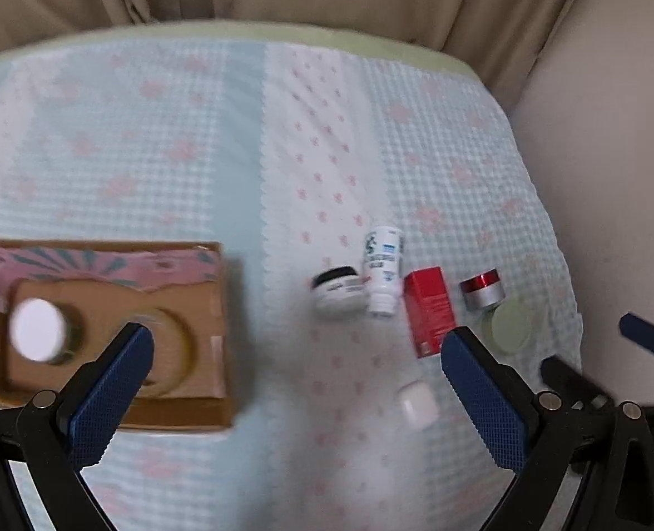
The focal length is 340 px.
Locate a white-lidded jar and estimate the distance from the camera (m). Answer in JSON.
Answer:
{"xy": [38, 328], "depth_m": 0.267}

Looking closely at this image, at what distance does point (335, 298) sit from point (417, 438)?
198mm

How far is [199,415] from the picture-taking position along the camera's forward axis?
0.914 feet

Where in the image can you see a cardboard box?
[209, 407]

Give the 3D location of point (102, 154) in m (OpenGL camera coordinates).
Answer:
(-0.333, 0.159, -0.410)

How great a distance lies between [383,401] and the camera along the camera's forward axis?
373 mm

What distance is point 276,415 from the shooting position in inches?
13.64

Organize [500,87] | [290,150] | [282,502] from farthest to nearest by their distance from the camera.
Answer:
[500,87] → [290,150] → [282,502]

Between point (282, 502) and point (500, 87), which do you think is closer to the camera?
point (282, 502)

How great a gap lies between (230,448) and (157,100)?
0.516m

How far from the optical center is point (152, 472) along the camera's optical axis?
285mm

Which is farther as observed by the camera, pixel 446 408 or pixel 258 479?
pixel 446 408

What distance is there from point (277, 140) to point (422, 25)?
0.512 metres

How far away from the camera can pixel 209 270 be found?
1.138 ft

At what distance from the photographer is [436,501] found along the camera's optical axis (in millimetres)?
329

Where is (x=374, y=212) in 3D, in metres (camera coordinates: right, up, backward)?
(0.066, 0.073, -0.467)

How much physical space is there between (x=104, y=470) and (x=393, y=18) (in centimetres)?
94.3

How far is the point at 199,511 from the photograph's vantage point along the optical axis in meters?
0.280

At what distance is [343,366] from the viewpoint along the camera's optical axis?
0.384 metres
